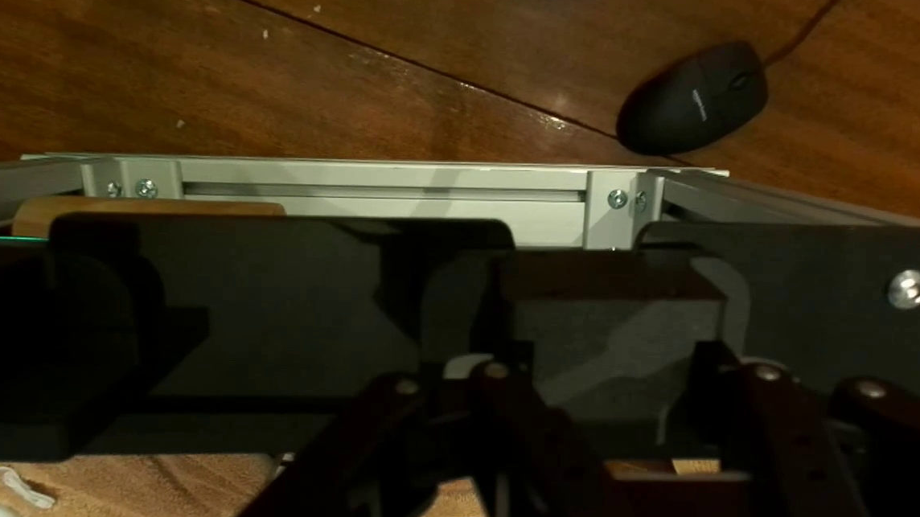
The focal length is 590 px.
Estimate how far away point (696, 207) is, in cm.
32.4
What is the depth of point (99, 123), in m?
0.417
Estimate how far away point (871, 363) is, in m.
0.205
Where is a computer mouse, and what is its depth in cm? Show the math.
Pixel: (700, 100)
Endpoints: (672, 65), (711, 142)
Apparent size = √((711 − 672)² + (142 − 65)²) = 86 px
Actual size ≈ 6.0 cm
Distance = focal length × actual size ÷ apparent size = 590 × 6.0 ÷ 86 = 41.2 cm
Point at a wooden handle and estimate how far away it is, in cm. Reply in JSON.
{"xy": [39, 211], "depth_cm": 26.7}
